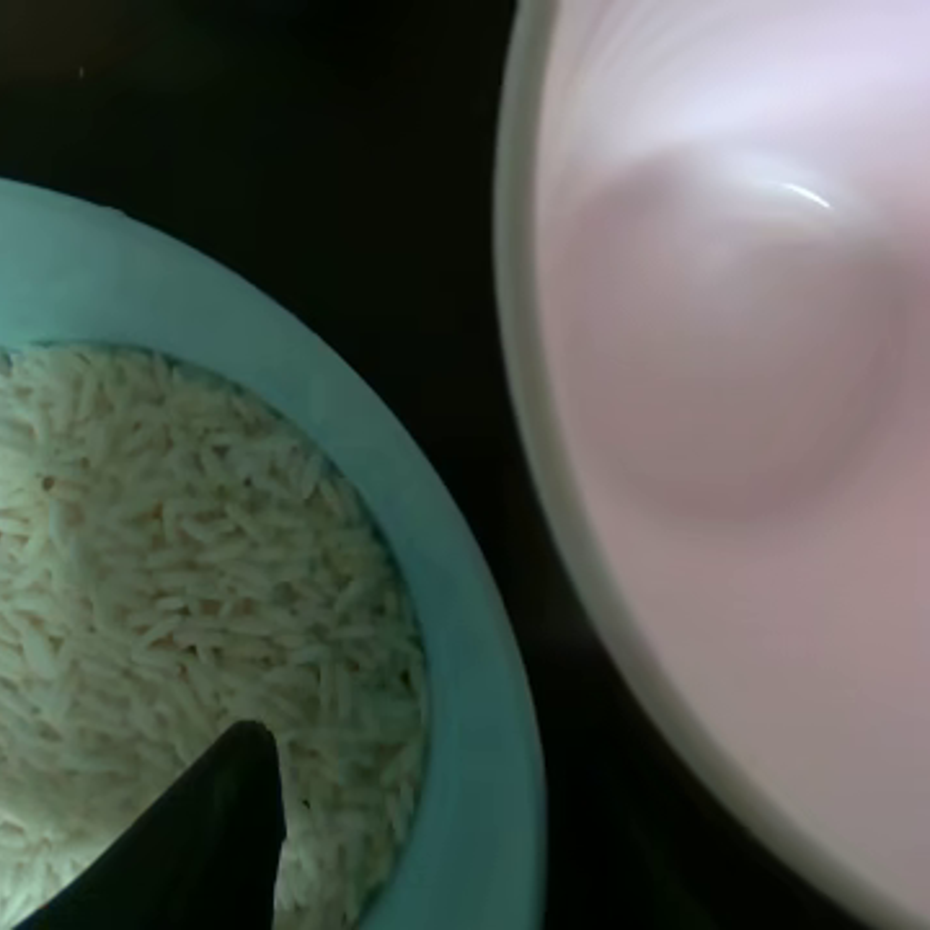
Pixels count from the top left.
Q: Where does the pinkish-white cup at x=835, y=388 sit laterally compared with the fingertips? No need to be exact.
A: Right by 6 centimeters.
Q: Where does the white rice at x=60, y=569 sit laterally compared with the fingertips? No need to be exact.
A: Left by 5 centimeters.
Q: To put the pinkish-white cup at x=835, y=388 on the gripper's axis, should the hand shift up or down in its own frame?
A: Up.
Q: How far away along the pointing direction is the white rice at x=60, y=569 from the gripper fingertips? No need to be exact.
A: 3 centimeters.
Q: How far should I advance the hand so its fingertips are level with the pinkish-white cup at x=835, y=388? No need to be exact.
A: 4 centimeters.
